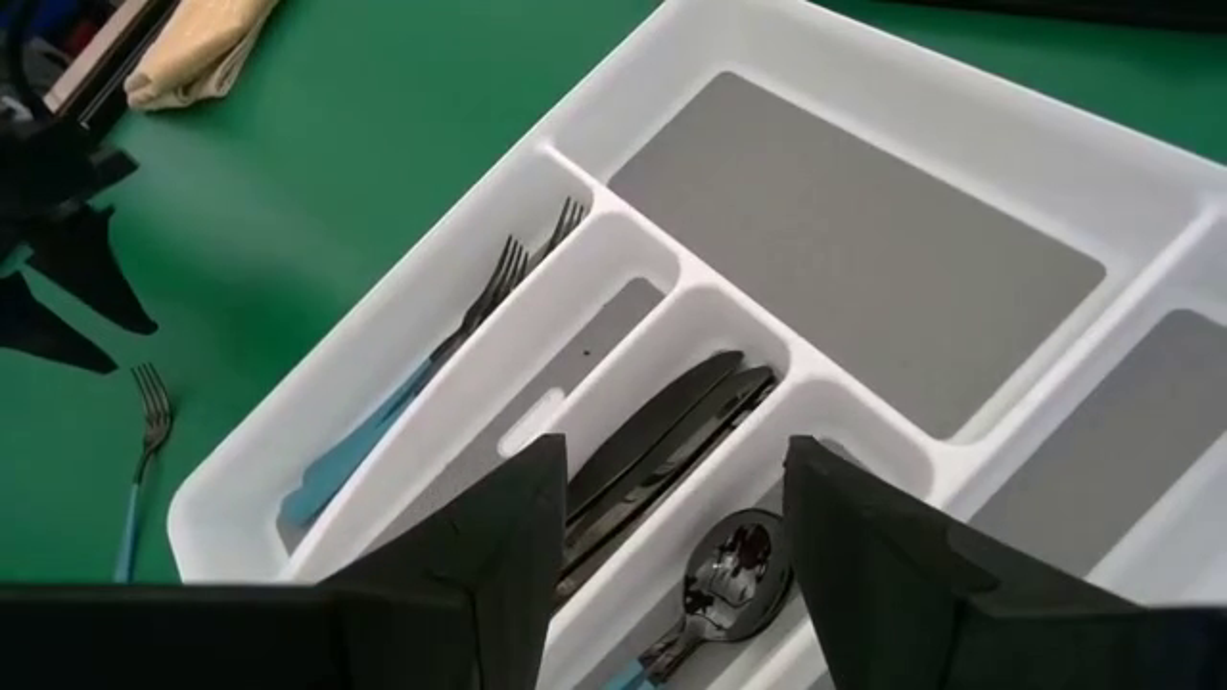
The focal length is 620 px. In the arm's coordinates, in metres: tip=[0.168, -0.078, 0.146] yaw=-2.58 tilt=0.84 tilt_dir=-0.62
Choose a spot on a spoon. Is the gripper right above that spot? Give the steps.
Spoon: at (739, 564)
Where the gripper would land: (795, 538)
Gap right in the picture ~ -0.017 m
Gap up in the picture ~ -0.010 m
Picture right, in the arm's axes = (cos(yaw), sin(yaw)) = (cos(-2.58), sin(-2.58)) = (-0.846, -0.533)
Picture up, in the arm's axes = (-sin(yaw), cos(yaw)) = (0.533, -0.846)
Move = gap right * picture right + gap up * picture up = -0.017 * (-0.846, -0.533) + (-0.010) * (0.533, -0.846) = (0.009, 0.018) m
New position = tip + move = (0.168, -0.078) + (0.009, 0.018) = (0.177, -0.060) m
Distance to move = sqrt(0.009**2 + 0.018**2) = 0.02012 m
Lined up (within 0.02 m)? 0.02012 >= 0.02, so no
